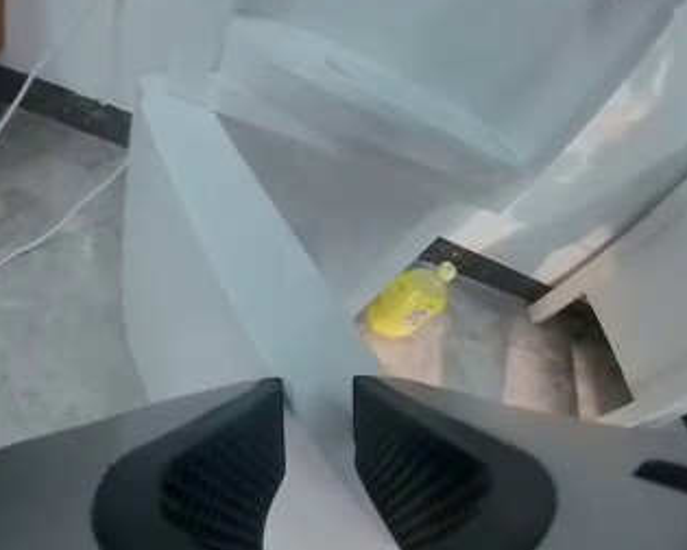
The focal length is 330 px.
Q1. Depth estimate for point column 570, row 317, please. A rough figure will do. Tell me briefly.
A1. Approximately 47 in.

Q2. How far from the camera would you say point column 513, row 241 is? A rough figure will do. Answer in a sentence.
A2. The depth is 35 in.

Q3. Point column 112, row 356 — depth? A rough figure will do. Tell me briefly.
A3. Estimated at 17 in.

